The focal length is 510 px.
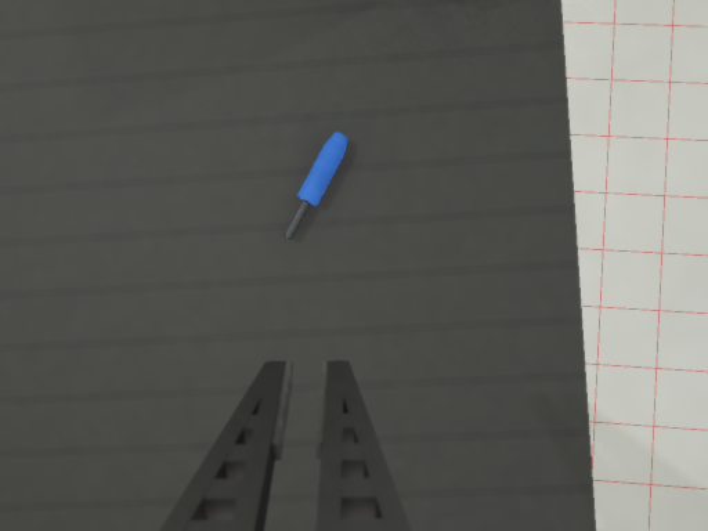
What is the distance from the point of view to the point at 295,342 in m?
0.224

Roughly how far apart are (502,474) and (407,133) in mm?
153

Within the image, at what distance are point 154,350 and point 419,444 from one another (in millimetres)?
124

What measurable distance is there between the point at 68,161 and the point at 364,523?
0.223 metres

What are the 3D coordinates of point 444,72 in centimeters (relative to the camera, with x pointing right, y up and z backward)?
(4.0, 8.4, -22.3)

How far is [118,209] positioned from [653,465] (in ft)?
0.843

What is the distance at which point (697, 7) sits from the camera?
0.218 m

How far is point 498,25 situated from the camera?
0.222 meters

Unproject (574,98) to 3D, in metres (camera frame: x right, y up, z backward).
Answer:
(0.095, 0.072, -0.220)

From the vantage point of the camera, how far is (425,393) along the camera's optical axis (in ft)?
0.722

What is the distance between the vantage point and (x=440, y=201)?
0.727ft

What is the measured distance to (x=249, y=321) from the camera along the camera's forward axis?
0.225m

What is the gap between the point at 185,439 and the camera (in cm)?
22.5

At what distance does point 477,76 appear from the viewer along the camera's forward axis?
0.222 m
